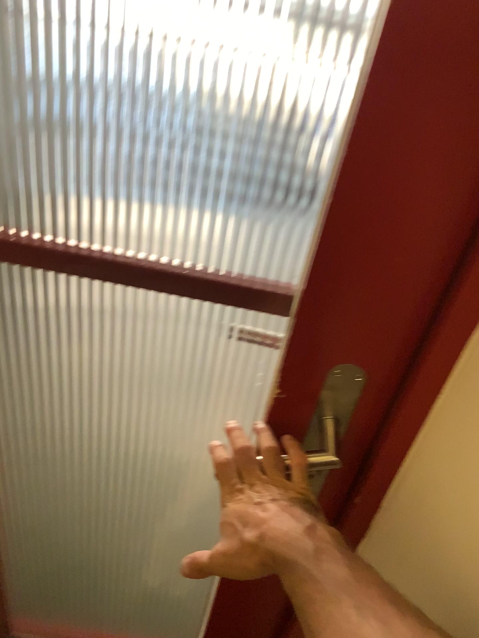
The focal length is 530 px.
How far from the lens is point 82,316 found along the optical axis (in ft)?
7.37

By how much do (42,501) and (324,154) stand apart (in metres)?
1.24

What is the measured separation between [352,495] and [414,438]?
0.14 metres

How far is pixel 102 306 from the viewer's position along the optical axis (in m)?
2.34

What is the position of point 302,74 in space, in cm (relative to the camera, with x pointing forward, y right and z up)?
(98, 11, 44)

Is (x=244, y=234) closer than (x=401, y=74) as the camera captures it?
No

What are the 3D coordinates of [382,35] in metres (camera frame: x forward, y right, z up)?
(0.37, 0.10, 0.19)

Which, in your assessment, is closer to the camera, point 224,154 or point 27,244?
point 27,244

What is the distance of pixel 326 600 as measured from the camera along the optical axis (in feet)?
1.12

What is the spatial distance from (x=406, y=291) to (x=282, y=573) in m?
0.25

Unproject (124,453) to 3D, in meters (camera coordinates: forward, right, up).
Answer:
(1.73, -0.38, -0.44)

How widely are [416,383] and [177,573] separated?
105 cm

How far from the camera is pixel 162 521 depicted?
4.85 feet

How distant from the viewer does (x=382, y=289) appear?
1.55ft

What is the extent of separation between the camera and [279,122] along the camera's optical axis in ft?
3.37

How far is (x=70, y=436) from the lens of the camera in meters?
1.74

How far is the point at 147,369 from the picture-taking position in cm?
206

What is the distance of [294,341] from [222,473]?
153 millimetres

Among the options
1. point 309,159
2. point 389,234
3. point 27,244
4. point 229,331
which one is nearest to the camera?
point 389,234

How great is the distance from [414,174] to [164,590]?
1.29 m

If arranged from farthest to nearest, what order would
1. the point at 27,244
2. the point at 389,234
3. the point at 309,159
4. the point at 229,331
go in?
1. the point at 229,331
2. the point at 309,159
3. the point at 27,244
4. the point at 389,234

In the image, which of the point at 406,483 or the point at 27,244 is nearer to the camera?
the point at 406,483

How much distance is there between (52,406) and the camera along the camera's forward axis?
1829 millimetres
